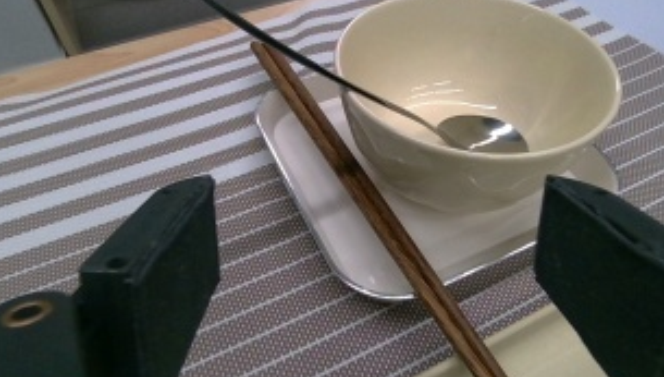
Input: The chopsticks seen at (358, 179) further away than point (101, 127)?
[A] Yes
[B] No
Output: [B] No
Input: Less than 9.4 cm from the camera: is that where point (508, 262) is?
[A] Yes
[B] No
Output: [B] No
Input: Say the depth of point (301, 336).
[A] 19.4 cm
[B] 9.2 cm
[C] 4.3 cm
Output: [A] 19.4 cm
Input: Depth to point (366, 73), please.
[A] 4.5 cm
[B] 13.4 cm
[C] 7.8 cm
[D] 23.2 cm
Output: [D] 23.2 cm
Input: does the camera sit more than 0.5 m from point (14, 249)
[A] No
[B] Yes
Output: [A] No
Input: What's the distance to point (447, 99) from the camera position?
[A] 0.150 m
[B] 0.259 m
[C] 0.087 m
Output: [B] 0.259 m
